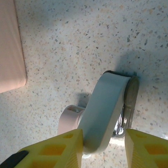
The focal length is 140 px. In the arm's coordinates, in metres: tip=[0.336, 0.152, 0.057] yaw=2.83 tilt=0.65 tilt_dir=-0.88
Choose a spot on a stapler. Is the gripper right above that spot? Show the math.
Stapler: at (103, 111)
Spot straight below the gripper: (103, 135)
Offset right in the image ≈ -0.004 m
Offset up in the image ≈ 0.016 m
Image right, in the arm's axes = (cos(yaw), sin(yaw)) = (cos(2.83), sin(2.83)) = (-0.952, 0.307)
Image up, in the arm's axes = (-sin(yaw), cos(yaw)) = (-0.307, -0.952)
Move = offset right · image right + offset up · image up = -0.004 · (-0.952, 0.307) + 0.016 · (-0.307, -0.952) = (-0.001, -0.016) m
Target = tip + move = (0.336, 0.152) + (-0.001, -0.016) = (0.335, 0.136) m
Length of the move = √((-0.001)² + (-0.016)²) = 0.016 m
Lined up (within 0.02 m)? 0.016 < 0.02, so yes
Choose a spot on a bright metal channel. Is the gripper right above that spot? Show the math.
Bright metal channel: at (119, 124)
Spot straight below the gripper: (103, 135)
Offset right in the image ≈ -0.004 m
Offset up in the image ≈ -0.006 m (as if seen from straight overhead; perspective puts the point's pixel above the landing spot)
Image right, in the arm's axes = (cos(yaw), sin(yaw)) = (cos(2.83), sin(2.83)) = (-0.952, 0.307)
Image up, in the arm's axes = (-sin(yaw), cos(yaw)) = (-0.307, -0.952)
Move = offset right · image right + offset up · image up = -0.004 · (-0.952, 0.307) + (-0.006) · (-0.307, -0.952) = (0.006, 0.004) m
Target = tip + move = (0.336, 0.152) + (0.006, 0.004) = (0.342, 0.156) m
Length of the move = √(0.006² + 0.004²) = 0.007 m
Lined up (within 0.02 m)? 0.007 < 0.02, so yes
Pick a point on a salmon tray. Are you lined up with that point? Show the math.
Salmon tray: at (5, 51)
Spot straight below the gripper: (103, 135)
Offset right in the image ≈ -0.173 m
Offset up in the image ≈ 0.071 m
Image right, in the arm's axes = (cos(yaw), sin(yaw)) = (cos(2.83), sin(2.83)) = (-0.952, 0.307)
Image up, in the arm's axes = (-sin(yaw), cos(yaw)) = (-0.307, -0.952)
Move = offset right · image right + offset up · image up = -0.173 · (-0.952, 0.307) + 0.071 · (-0.307, -0.952) = (0.143, -0.121) m
Target = tip + move = (0.336, 0.152) + (0.143, -0.121) = (0.479, 0.031) m
Length of the move = √(0.143² + (-0.121)²) = 0.187 m
Lined up (within 0.02 m)? 0.187 ≥ 0.02, so no
